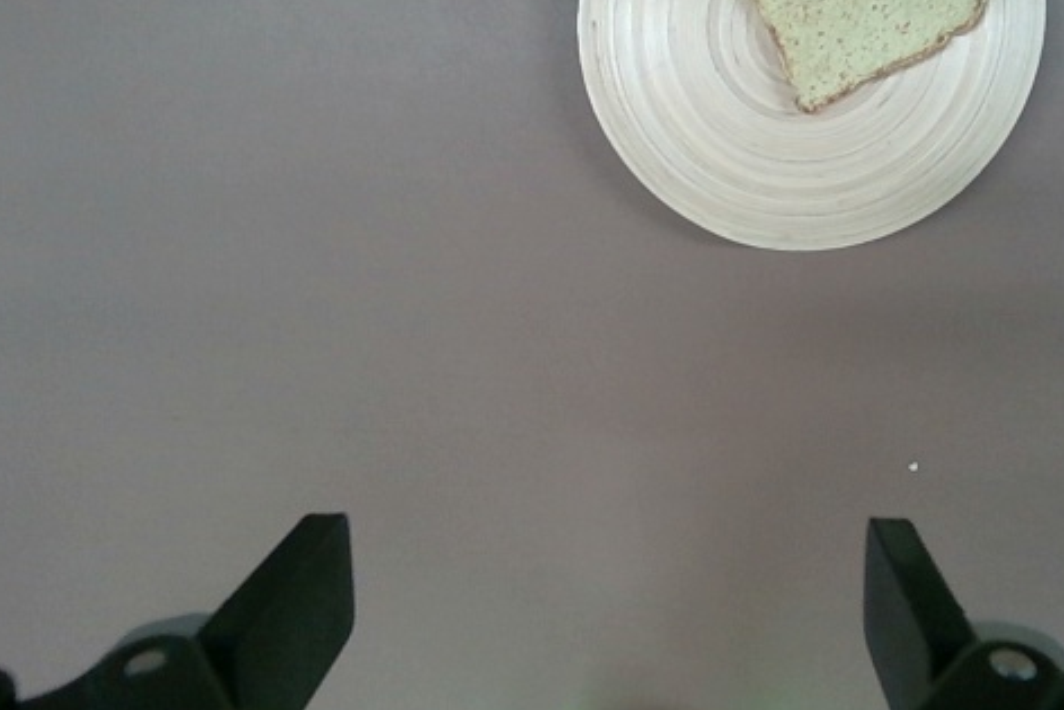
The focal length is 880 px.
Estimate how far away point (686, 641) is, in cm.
70.3
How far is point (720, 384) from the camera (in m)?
0.662
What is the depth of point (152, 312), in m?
0.677
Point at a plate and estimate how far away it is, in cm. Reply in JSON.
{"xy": [688, 93], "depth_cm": 60.8}
